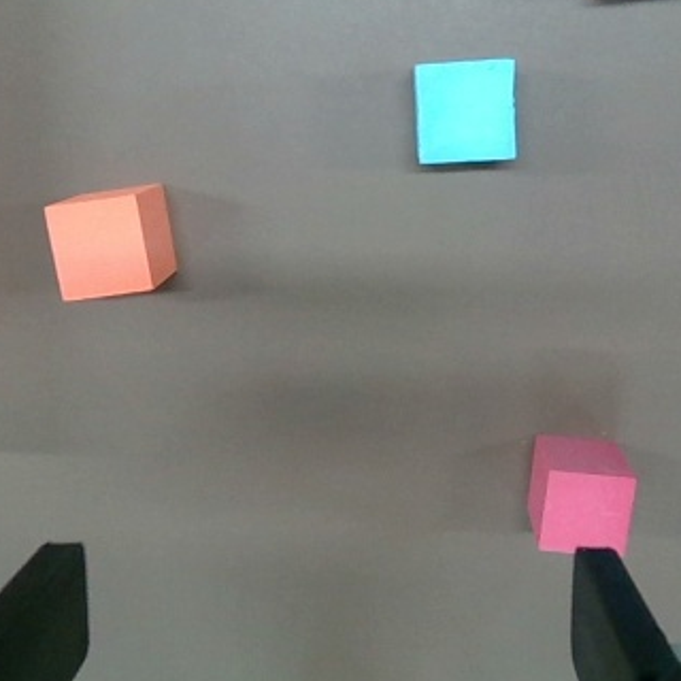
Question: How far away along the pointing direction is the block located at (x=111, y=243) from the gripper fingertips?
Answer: 0.36 meters

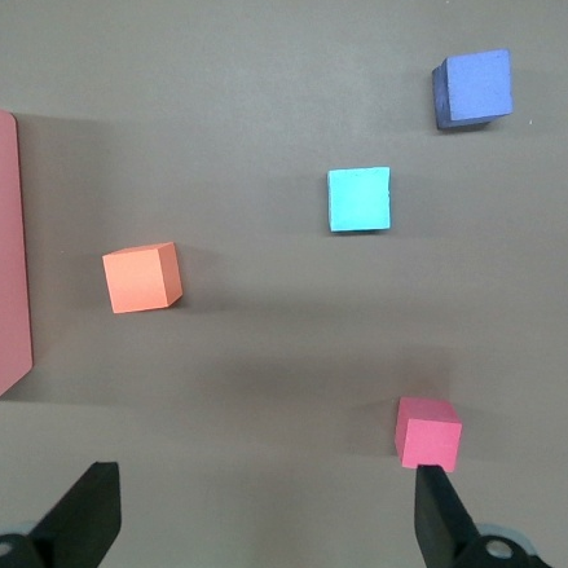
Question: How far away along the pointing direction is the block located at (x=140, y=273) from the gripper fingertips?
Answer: 0.36 meters

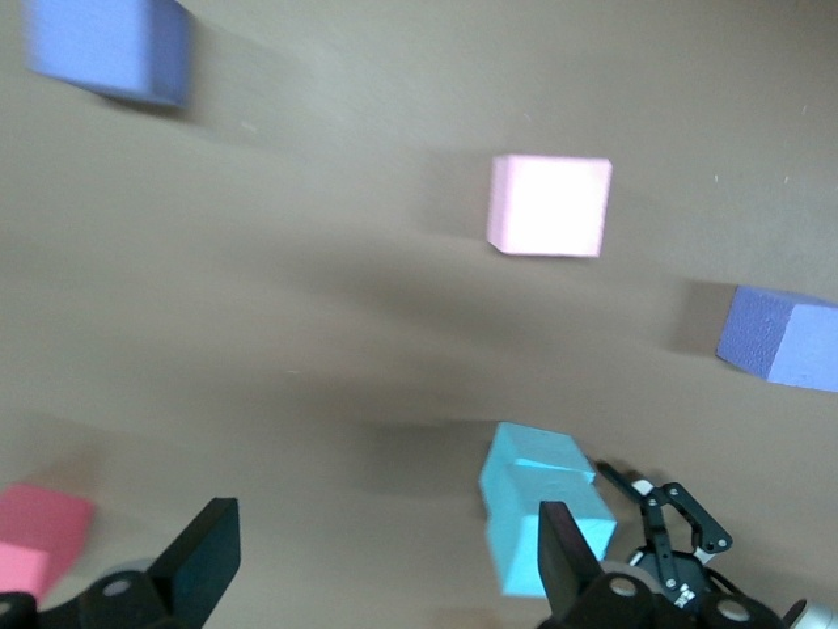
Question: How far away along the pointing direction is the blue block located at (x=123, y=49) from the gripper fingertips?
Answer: 0.13 meters

